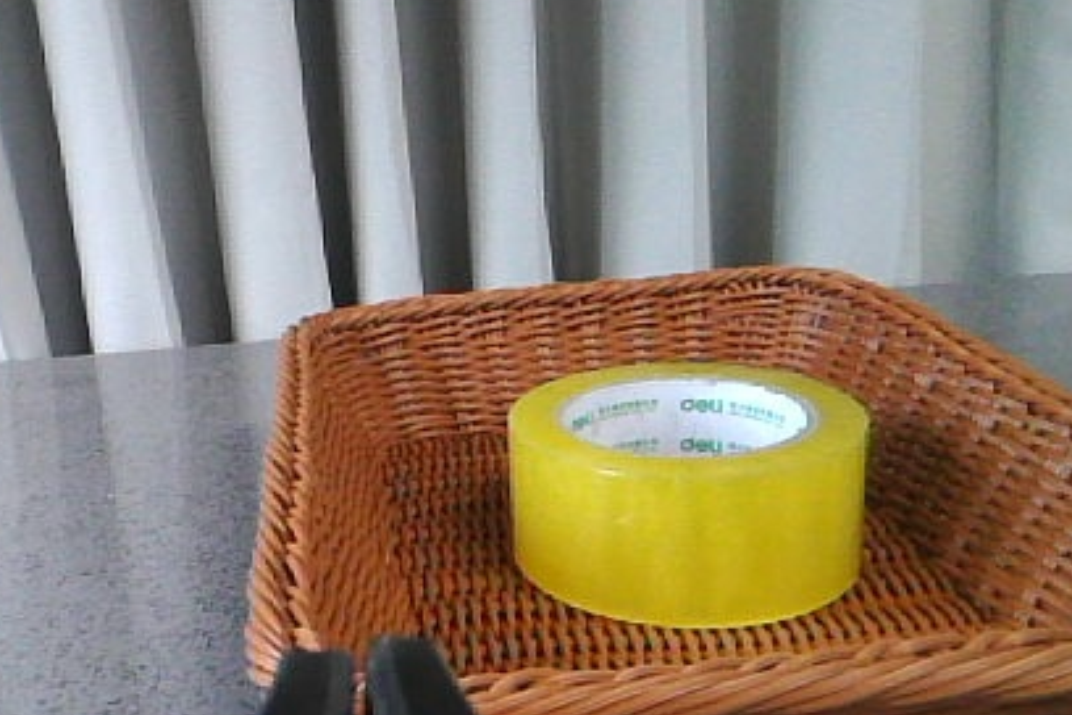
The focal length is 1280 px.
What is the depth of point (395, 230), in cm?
77.1
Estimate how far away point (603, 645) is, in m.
0.387
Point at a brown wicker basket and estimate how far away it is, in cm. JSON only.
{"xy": [1007, 692], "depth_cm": 25.4}
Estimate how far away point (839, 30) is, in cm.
73.3
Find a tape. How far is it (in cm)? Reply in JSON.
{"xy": [687, 495], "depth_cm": 37.0}
